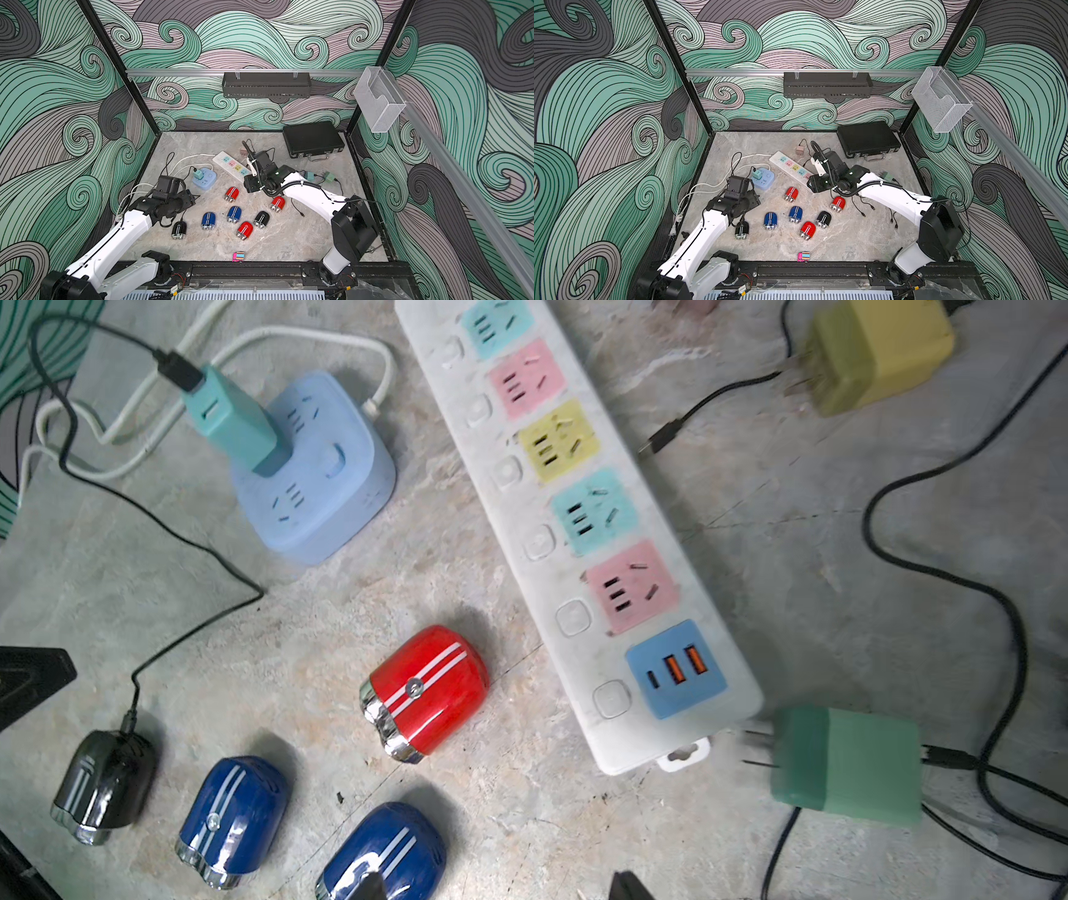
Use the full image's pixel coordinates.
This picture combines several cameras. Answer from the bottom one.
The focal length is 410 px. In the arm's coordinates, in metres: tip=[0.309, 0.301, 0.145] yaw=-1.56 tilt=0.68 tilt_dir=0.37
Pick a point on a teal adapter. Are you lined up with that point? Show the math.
Teal adapter: at (229, 421)
Where the gripper would land if it went straight down: (560, 804)
Offset right in the picture ~ -0.170 m
Offset up in the picture ~ 0.194 m
Picture right, in the arm's axes = (cos(yaw), sin(yaw)) = (cos(-1.56), sin(-1.56)) = (0.011, -1.000)
Picture up, in the arm's axes = (-sin(yaw), cos(yaw)) = (1.000, 0.011)
Move = offset right * picture right + offset up * picture up = -0.170 * (0.011, -1.000) + 0.194 * (1.000, 0.011) = (0.192, 0.172) m
New position = tip + move = (0.309, 0.301) + (0.192, 0.172) = (0.501, 0.473) m
Length of the move = sqrt(0.192**2 + 0.172**2) = 0.258 m
Lined up (within 0.02 m)? 0.258 >= 0.02, so no
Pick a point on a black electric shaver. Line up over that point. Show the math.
Black electric shaver: at (103, 785)
Where the gripper would land if it went straight down: (560, 804)
Offset right in the picture ~ -0.313 m
Offset up in the picture ~ 0.000 m
Picture right, in the arm's axes = (cos(yaw), sin(yaw)) = (cos(-1.56), sin(-1.56)) = (0.011, -1.000)
Picture up, in the arm's axes = (-sin(yaw), cos(yaw)) = (1.000, 0.011)
Move = offset right * picture right + offset up * picture up = -0.313 * (0.011, -1.000) + 0.000 * (1.000, 0.011) = (-0.003, 0.313) m
New position = tip + move = (0.309, 0.301) + (-0.003, 0.313) = (0.306, 0.614) m
Length of the move = sqrt((-0.003)**2 + 0.313**2) = 0.313 m
Already lined up (within 0.02 m)? 0.313 >= 0.02, so no
